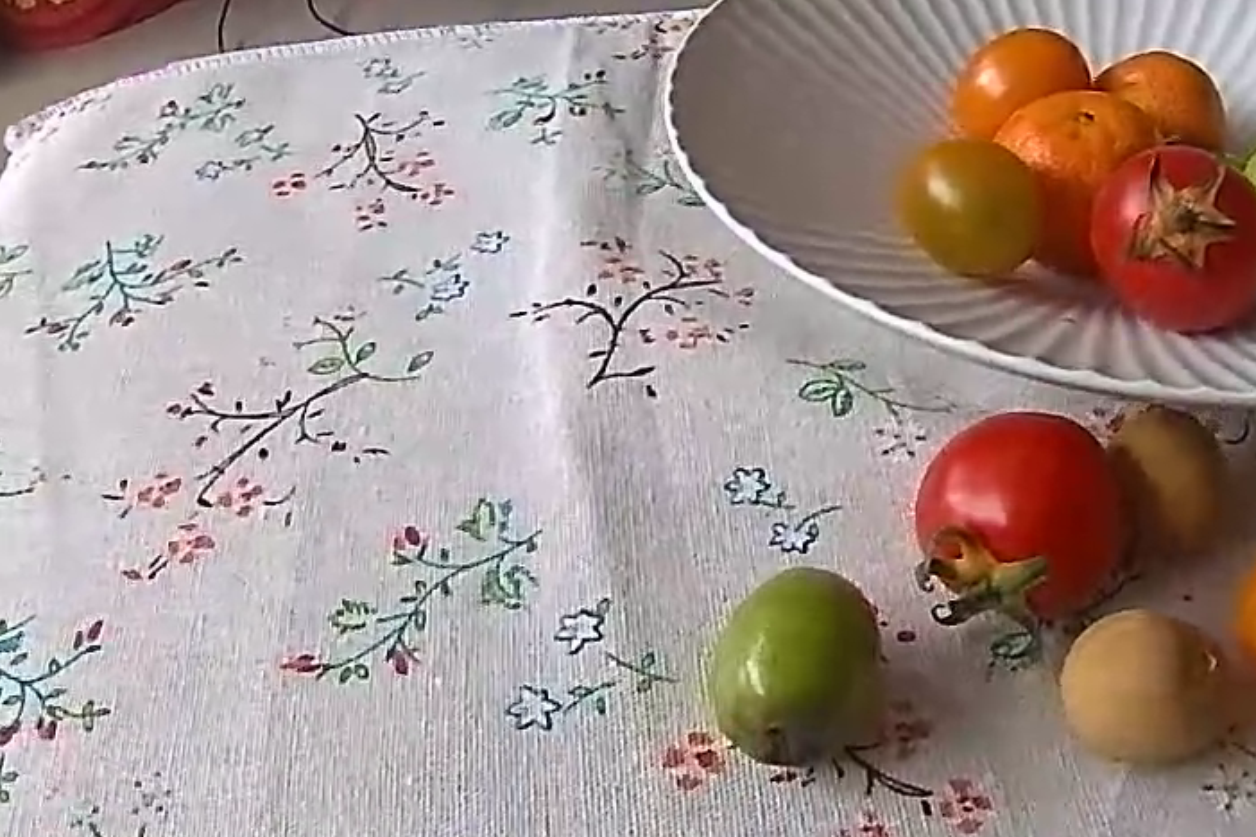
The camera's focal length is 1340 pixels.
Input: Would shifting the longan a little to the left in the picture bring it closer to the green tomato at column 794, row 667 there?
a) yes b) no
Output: a) yes
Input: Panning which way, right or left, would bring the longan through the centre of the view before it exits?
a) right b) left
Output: a) right
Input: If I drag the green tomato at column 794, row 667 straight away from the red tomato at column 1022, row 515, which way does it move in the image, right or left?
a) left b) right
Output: a) left
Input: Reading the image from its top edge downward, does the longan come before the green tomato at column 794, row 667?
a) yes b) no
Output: a) yes
